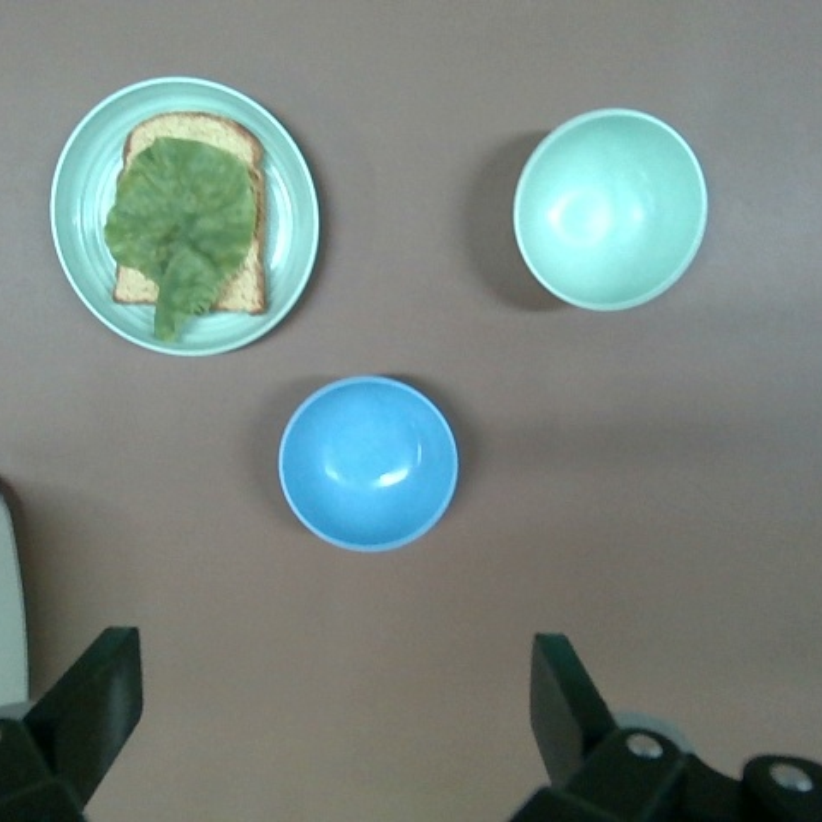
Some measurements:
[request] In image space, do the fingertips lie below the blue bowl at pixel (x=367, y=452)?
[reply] Yes.
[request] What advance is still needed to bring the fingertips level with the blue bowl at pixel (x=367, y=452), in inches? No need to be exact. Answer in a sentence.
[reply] Looking down the gripper's axis, the fingertips are behind the blue bowl at pixel (x=367, y=452) by 15 inches.
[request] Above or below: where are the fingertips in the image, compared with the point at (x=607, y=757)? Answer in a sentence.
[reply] In the image, the fingertips are above the point at (x=607, y=757).
